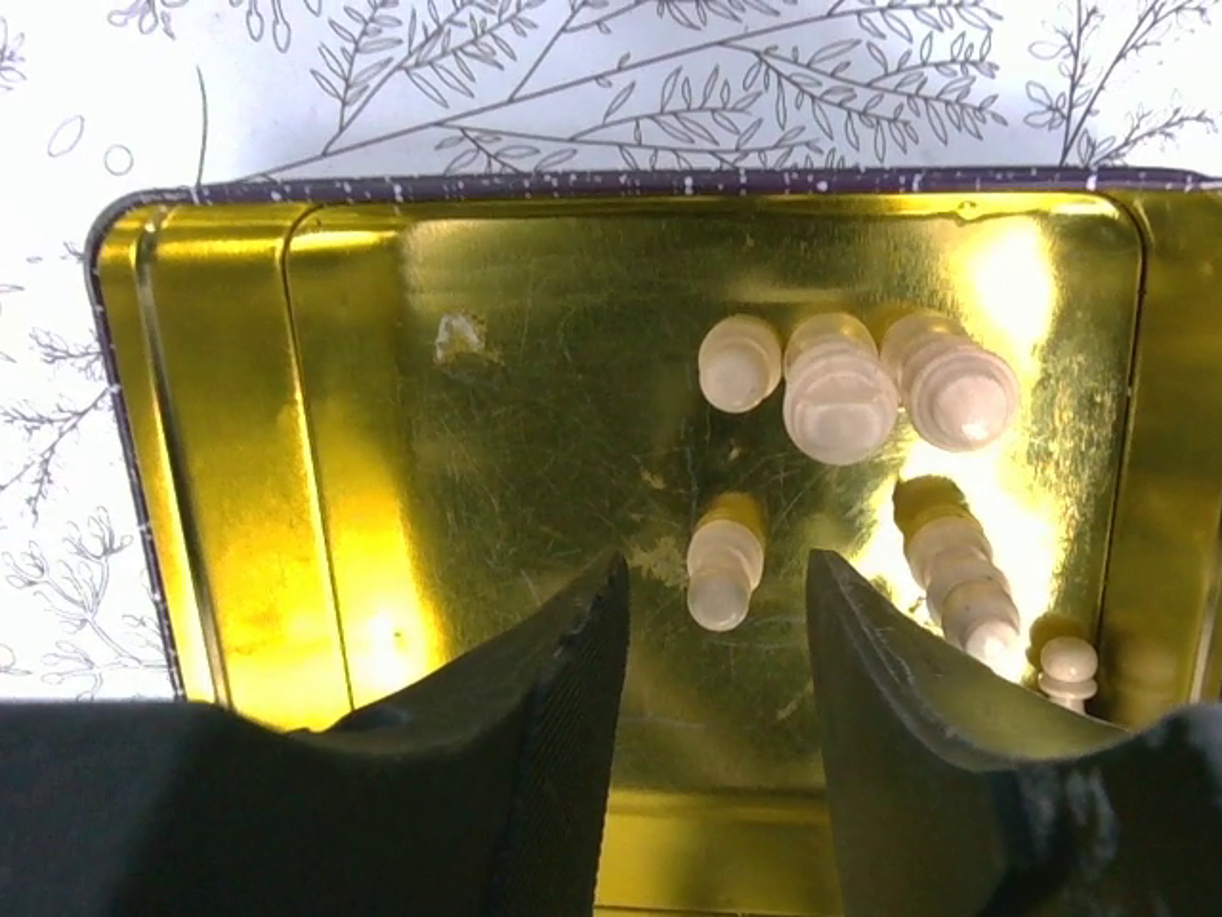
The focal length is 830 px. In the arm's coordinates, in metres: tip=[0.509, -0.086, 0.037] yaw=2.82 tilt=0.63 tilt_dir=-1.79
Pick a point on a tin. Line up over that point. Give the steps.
Tin: pixel (384, 423)
Spot straight below the gripper: (727, 538)
Gap right in the image: about -0.073 m
Gap up in the image: about 0.022 m
Image right, in the arm's axes = (cos(yaw), sin(yaw)) = (cos(2.82), sin(2.82)) = (-0.949, 0.316)
Image up, in the arm's axes = (-sin(yaw), cos(yaw)) = (-0.316, -0.949)
Move = gap right * image right + gap up * image up = -0.073 * (-0.949, 0.316) + 0.022 * (-0.316, -0.949) = (0.062, -0.044) m
Target = tip + move = (0.509, -0.086) + (0.062, -0.044) = (0.571, -0.130) m
Distance to move = sqrt(0.062^2 + (-0.044)^2) = 0.076 m
Lined up already (within 0.02 m)? 0.076 >= 0.02, so no
